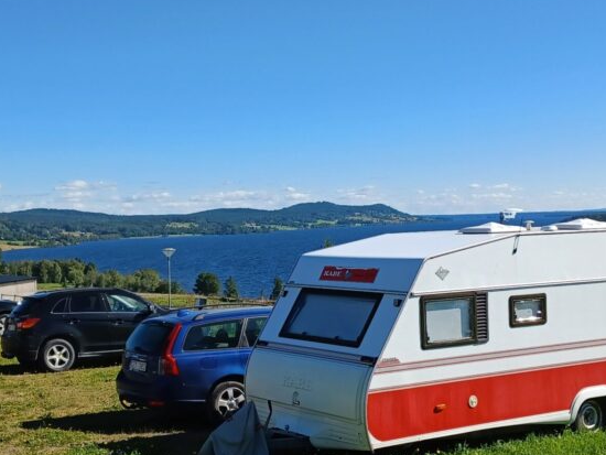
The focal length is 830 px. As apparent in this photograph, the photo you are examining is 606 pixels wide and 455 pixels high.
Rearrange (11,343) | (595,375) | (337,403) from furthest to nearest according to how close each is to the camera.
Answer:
1. (11,343)
2. (595,375)
3. (337,403)

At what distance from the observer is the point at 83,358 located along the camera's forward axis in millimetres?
15551

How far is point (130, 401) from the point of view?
10796 mm

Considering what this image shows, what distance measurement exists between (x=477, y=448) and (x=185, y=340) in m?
3.78

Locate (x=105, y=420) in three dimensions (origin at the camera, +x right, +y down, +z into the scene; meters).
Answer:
(-2.66, 2.58, 10.98)

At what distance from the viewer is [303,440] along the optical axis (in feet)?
30.9

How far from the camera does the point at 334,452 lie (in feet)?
30.6

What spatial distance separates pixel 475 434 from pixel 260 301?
8.05 metres

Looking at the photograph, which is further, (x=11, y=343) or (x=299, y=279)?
(x=11, y=343)

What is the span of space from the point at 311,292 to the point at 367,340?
3.99ft

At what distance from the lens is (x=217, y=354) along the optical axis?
10.8 meters

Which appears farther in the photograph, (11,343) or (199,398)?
(11,343)

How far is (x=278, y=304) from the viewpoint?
9869mm

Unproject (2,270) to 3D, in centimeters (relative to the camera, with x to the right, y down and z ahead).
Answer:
(-2710, 398, 7224)

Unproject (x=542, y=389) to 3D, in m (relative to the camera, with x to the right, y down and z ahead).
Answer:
(2.59, 1.78, 9.68)

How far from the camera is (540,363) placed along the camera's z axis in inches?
381

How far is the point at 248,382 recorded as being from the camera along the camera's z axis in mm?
9552

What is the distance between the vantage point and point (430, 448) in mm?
9187

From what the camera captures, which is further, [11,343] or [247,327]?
[11,343]

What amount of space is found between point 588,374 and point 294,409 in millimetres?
3515

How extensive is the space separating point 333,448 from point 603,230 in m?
4.34

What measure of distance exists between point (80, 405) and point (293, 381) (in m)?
4.29

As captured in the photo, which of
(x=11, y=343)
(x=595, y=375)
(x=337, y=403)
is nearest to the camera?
(x=337, y=403)
